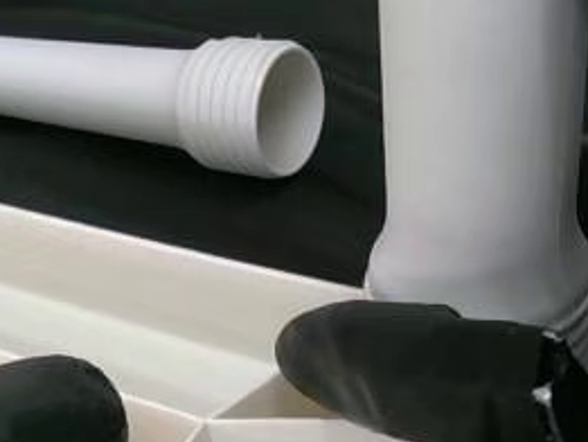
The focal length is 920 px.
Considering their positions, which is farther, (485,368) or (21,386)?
(485,368)

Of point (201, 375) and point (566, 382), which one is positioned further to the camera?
point (201, 375)

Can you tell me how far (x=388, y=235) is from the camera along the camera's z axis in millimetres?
174

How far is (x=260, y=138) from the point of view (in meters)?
0.316

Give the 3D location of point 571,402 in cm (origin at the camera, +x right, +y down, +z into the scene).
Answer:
(4.0, 2.6, 13.2)

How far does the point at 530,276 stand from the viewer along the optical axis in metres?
0.162

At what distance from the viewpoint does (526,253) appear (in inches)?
6.33

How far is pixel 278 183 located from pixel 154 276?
0.347 feet

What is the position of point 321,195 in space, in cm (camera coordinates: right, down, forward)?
(0.9, -0.8, 31.3)

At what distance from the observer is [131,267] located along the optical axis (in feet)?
0.745

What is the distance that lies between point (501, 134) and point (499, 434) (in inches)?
1.94

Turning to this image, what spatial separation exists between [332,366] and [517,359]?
0.037 m

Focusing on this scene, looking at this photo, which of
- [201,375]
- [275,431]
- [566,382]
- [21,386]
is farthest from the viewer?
[201,375]

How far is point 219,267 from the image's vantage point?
21.2 centimetres

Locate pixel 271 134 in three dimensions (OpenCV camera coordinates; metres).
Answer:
(-0.008, -0.029, 0.318)

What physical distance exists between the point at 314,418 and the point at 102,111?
18.4 cm

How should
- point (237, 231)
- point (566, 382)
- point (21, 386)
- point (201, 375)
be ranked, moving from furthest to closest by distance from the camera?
point (237, 231) → point (201, 375) → point (566, 382) → point (21, 386)

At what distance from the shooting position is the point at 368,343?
152mm

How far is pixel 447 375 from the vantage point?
13.9cm

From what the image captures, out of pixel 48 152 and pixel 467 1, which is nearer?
pixel 467 1

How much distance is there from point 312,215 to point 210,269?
9.4cm

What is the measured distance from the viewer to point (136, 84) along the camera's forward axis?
32.6 centimetres

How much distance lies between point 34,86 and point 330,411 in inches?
8.45
